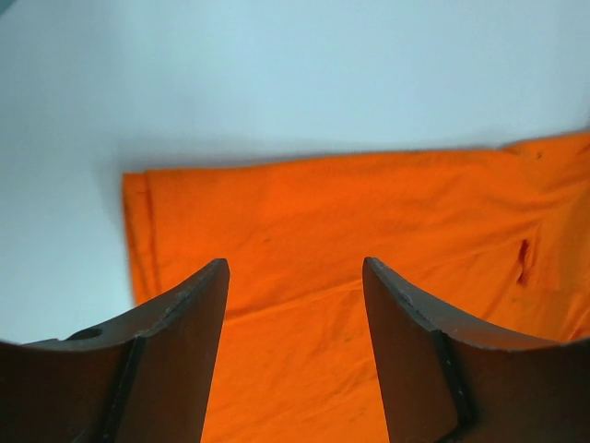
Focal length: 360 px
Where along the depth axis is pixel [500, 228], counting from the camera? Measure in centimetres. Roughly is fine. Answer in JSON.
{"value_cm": 36}
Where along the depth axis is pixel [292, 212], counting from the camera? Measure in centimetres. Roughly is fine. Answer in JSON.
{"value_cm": 24}
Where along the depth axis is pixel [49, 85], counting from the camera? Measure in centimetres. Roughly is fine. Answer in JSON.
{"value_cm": 17}
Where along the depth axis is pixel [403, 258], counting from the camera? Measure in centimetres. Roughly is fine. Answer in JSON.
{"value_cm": 31}
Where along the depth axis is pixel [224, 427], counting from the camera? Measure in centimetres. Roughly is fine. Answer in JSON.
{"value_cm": 25}
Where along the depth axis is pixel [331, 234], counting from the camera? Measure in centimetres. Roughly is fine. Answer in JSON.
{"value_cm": 26}
